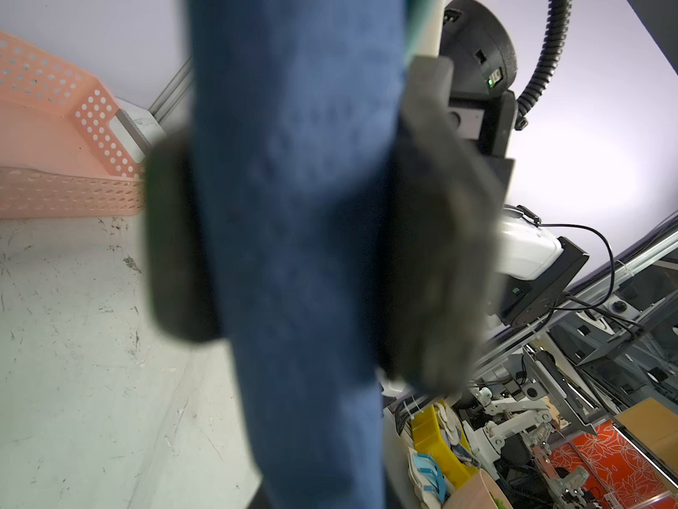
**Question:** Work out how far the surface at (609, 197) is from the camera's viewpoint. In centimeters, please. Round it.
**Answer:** Around 67 centimeters.

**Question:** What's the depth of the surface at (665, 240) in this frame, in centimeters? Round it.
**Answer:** Around 65 centimeters.

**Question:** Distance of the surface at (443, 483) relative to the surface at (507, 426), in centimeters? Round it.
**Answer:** Around 68 centimeters.

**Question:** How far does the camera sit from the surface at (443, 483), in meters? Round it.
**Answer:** Around 0.69 meters.

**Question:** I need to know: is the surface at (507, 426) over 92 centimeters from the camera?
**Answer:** Yes.

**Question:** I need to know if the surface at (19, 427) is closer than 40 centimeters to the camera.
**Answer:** Yes.

